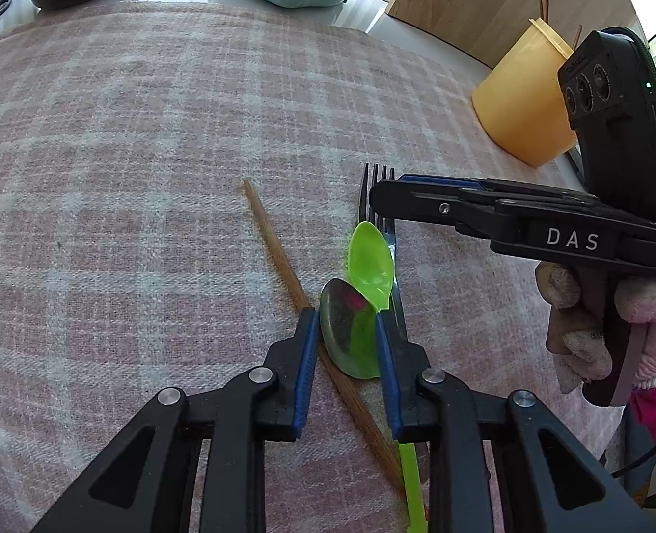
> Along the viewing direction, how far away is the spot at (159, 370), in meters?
0.105
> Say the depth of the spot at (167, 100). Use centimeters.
14.3
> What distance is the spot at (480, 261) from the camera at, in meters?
0.198
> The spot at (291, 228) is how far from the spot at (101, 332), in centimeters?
10.5
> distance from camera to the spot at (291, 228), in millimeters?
150
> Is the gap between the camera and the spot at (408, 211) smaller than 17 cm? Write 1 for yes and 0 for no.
1
